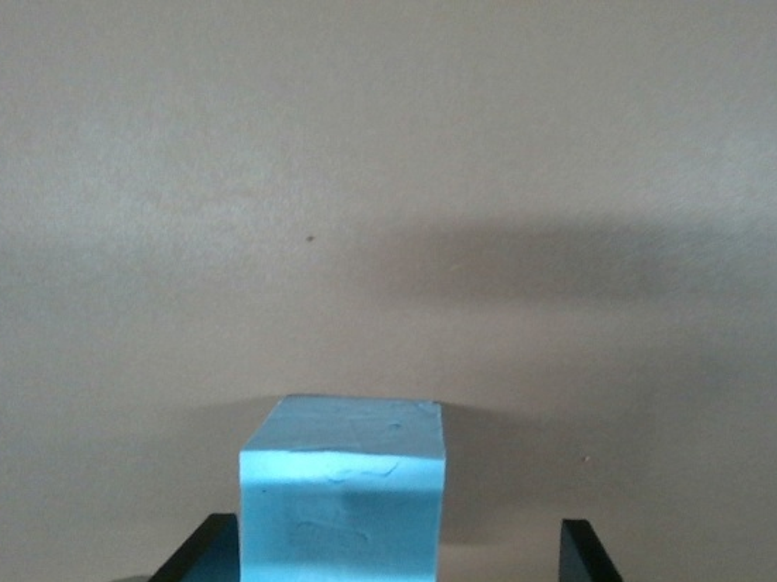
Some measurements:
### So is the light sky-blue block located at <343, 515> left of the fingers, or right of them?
I'm going with left.

